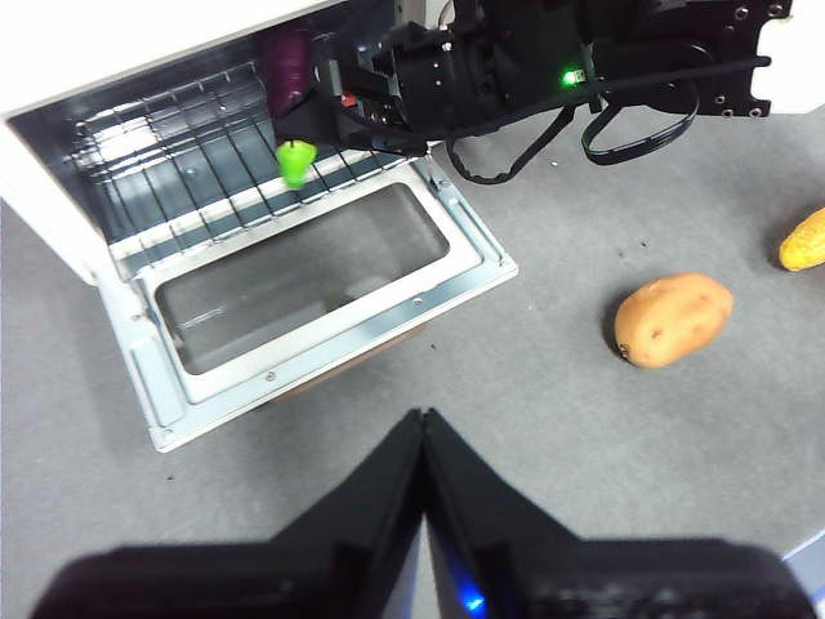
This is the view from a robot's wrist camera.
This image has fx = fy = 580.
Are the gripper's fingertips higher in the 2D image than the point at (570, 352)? no
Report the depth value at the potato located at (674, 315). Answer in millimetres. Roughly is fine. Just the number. 434
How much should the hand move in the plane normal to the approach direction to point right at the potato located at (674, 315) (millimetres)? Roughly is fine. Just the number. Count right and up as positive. (+185, -84)
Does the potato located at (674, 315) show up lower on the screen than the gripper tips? no
